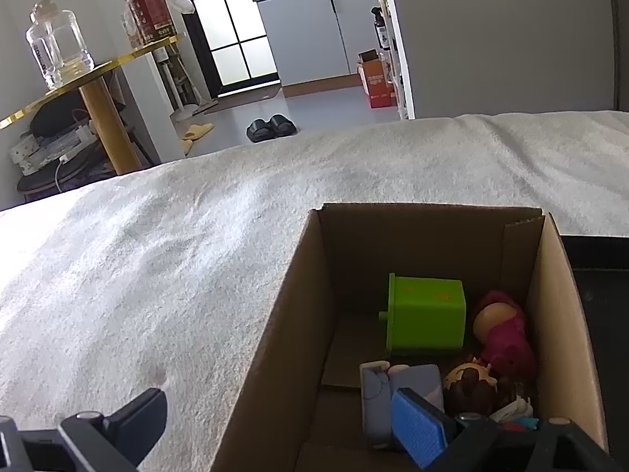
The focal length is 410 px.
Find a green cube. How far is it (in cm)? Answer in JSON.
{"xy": [427, 314], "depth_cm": 21.5}
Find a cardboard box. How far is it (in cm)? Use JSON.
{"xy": [286, 314], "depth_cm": 19.4}
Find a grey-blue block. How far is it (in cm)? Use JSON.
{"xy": [377, 403], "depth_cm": 19.1}
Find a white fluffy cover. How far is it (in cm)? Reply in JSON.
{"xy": [92, 303], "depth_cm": 41.9}
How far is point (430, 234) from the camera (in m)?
0.225
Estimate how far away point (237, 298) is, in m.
0.356
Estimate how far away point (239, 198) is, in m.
0.530
